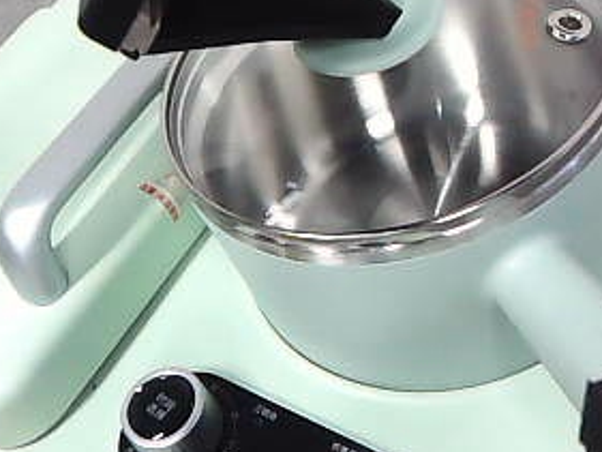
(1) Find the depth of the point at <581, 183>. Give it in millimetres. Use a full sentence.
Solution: Relative to the camera, the point at <581, 183> sits at a depth of 289mm.
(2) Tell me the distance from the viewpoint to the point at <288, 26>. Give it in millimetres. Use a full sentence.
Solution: The z-distance from the camera to the point at <288, 26> is 284mm.
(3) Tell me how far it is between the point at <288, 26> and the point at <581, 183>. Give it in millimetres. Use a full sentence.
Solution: The distance from the point at <288, 26> to the point at <581, 183> is 97mm.
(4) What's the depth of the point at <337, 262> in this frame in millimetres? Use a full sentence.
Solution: The point at <337, 262> is at a depth of 289mm.
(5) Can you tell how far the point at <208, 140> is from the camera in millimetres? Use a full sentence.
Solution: In this image, the depth of the point at <208, 140> is roughly 329mm.
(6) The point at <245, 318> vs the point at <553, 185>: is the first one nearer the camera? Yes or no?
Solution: No
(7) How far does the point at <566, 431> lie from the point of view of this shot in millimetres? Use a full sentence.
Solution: The distance from the camera to the point at <566, 431> comes out to 322mm.
